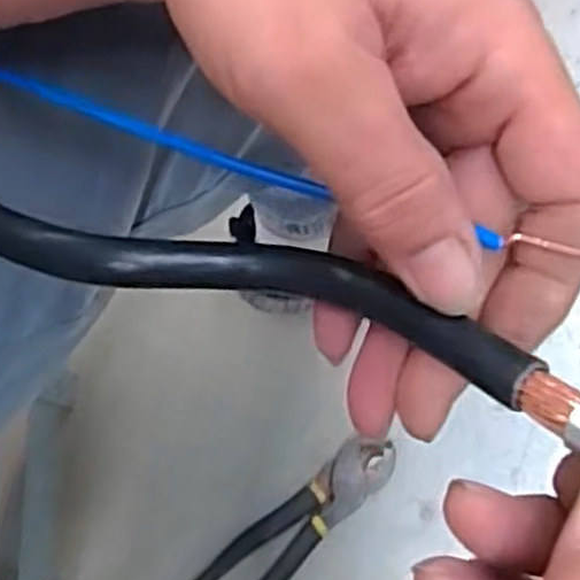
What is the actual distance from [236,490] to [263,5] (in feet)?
2.040

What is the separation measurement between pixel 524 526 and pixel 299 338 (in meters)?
0.583

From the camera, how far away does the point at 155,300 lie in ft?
2.560

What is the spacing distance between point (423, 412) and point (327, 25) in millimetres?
102

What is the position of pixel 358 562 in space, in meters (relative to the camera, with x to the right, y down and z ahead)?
(0.059, 0.216, 0.746)

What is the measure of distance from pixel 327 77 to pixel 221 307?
608 mm

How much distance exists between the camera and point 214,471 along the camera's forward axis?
2.499 ft

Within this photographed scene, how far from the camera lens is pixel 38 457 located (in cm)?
76.5

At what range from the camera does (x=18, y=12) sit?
10.46 inches

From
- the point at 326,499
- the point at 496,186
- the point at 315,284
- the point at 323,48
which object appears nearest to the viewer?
the point at 323,48

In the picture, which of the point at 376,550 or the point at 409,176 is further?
the point at 376,550

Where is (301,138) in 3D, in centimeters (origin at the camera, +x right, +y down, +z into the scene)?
(0.3, -3.3, 18.3)

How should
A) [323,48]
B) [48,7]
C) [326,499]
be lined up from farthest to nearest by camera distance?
1. [326,499]
2. [48,7]
3. [323,48]

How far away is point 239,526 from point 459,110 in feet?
1.995

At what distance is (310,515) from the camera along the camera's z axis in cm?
74.3

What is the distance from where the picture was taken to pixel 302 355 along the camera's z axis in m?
0.764

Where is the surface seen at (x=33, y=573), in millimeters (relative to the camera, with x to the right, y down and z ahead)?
(-198, 216, 750)

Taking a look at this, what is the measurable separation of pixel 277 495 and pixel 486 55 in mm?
612

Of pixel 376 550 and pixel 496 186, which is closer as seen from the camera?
pixel 496 186

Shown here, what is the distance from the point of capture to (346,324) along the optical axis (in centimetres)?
23.9

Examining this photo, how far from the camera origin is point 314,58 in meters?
0.173

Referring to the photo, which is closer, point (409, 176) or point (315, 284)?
point (409, 176)

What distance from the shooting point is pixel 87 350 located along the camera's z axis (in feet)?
2.554
